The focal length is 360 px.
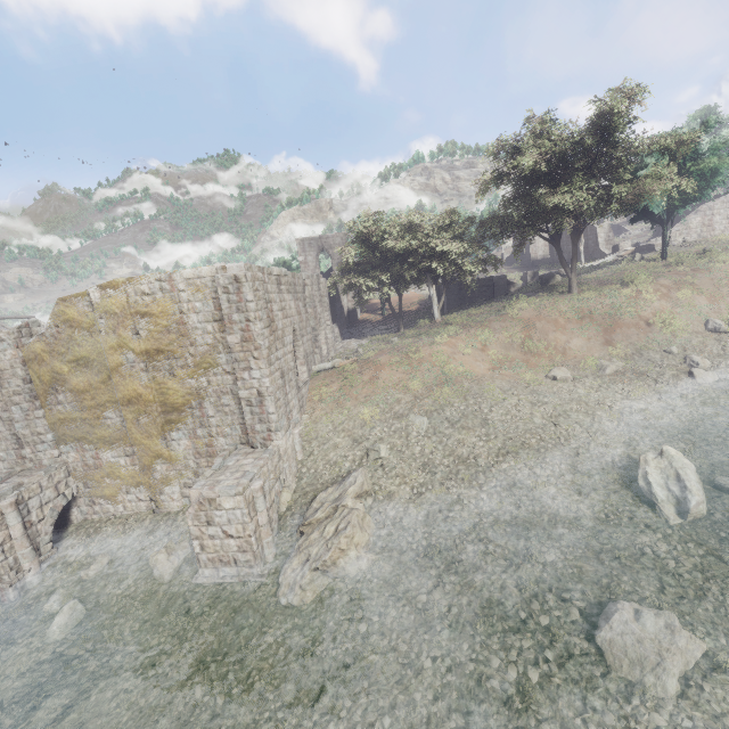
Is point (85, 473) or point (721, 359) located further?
point (721, 359)

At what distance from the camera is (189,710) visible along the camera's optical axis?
338 inches

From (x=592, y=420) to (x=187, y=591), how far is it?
1698cm

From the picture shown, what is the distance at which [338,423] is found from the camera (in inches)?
701

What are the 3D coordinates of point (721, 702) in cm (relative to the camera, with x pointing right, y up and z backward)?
(665, -629, -679)

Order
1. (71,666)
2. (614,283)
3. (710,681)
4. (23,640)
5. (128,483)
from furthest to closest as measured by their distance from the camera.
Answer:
(614,283) > (128,483) > (23,640) > (71,666) > (710,681)

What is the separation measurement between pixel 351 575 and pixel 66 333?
13.8 metres

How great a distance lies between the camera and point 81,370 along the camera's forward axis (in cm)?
1439

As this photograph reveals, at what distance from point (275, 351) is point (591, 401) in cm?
1488

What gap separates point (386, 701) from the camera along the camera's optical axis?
25.8ft

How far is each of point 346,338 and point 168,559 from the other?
25.0m

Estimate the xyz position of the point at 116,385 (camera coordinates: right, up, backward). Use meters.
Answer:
(-9.66, -0.82, -14.21)

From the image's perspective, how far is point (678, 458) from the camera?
1215cm

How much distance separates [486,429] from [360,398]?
256 inches

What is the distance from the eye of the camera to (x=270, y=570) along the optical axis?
1177 cm

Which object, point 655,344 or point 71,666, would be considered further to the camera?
point 655,344

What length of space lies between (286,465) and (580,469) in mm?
11043

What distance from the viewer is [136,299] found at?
1384 centimetres

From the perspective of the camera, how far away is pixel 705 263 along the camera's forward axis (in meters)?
25.9

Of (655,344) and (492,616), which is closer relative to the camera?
(492,616)

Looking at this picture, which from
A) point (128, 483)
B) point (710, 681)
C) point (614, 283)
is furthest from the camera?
point (614, 283)

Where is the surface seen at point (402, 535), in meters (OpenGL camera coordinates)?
(1.24, -5.59, -11.88)

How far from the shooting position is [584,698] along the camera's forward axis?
723 centimetres
